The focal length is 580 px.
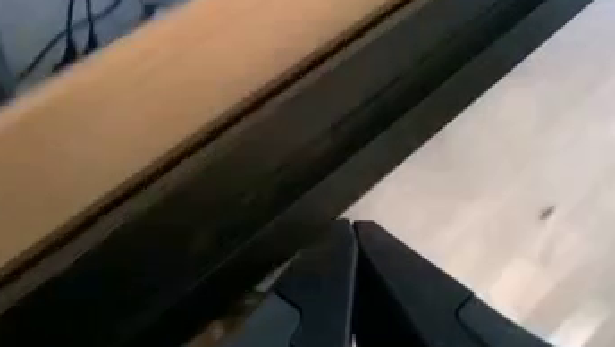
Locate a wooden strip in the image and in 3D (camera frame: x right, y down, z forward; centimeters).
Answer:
[240,18], at (-1.1, -2.4, 9.0)

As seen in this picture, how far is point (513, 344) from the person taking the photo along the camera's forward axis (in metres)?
0.064

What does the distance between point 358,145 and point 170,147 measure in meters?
0.031

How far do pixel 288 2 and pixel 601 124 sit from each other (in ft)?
0.367

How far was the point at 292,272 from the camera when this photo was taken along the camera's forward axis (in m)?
0.082

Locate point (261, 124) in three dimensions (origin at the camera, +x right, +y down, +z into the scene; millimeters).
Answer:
(-7, -8, 89)

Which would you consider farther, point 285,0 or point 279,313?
point 285,0

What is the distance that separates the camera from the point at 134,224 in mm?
81

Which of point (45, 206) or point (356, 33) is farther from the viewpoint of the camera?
point (356, 33)

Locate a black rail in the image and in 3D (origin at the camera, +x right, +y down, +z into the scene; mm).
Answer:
(417, 88), at (19, -15, 102)

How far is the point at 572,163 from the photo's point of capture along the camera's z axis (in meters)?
0.160

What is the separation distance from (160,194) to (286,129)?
22mm

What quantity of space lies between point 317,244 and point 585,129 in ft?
0.341

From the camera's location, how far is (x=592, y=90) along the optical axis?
0.163 m

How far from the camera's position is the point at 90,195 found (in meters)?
0.081

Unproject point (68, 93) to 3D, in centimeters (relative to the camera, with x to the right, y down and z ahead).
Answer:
(-3.4, -1.1, 7.9)

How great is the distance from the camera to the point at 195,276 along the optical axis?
0.085m

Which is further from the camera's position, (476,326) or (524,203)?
(524,203)

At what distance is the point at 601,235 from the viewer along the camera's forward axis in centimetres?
16.4
